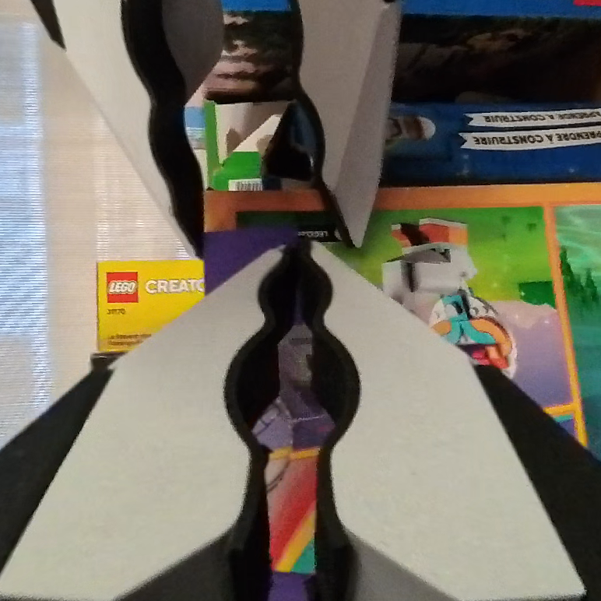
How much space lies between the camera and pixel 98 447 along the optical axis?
8.2 cm

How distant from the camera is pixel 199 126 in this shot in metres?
0.37

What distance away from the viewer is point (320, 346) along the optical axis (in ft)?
0.34

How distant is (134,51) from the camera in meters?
0.15

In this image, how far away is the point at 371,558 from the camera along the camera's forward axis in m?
0.07
